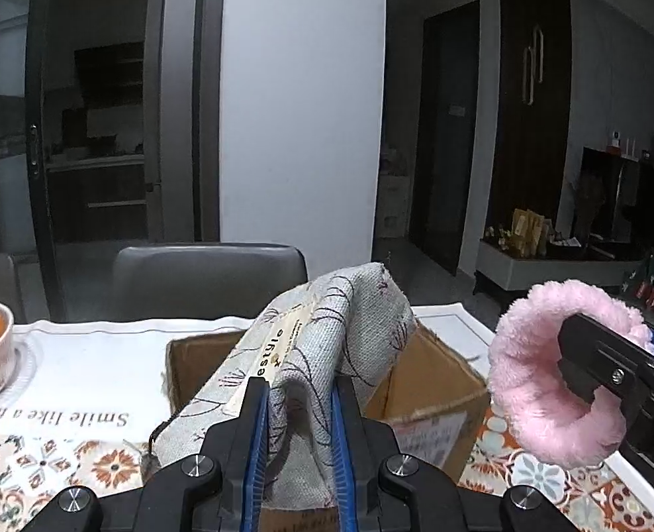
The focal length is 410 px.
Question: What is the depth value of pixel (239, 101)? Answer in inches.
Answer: 50.9

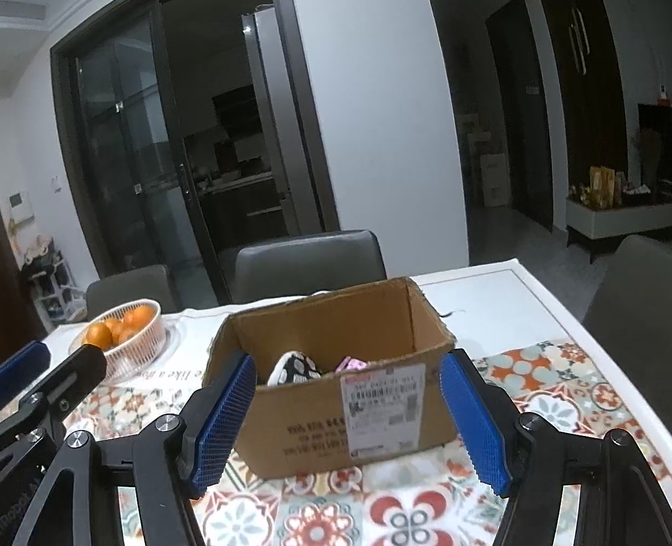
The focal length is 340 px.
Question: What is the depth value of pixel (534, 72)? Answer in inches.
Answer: 79.7

